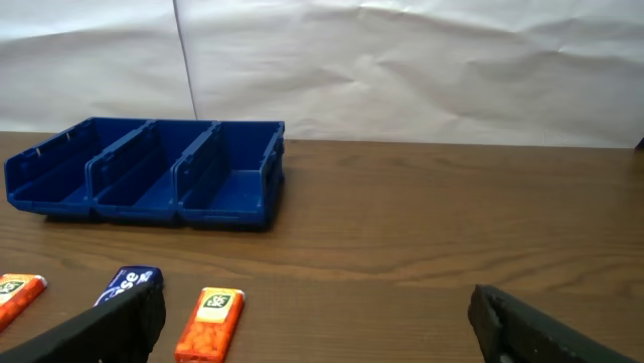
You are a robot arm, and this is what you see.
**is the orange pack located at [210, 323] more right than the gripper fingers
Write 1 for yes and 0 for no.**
0

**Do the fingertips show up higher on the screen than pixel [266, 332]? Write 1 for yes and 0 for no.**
1.

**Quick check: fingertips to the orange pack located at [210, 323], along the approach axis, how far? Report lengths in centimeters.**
Only counting the approach direction, the orange pack located at [210, 323] is forward of the fingertip plane by 10.2 cm.

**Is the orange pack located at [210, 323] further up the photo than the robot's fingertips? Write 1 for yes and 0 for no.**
0.

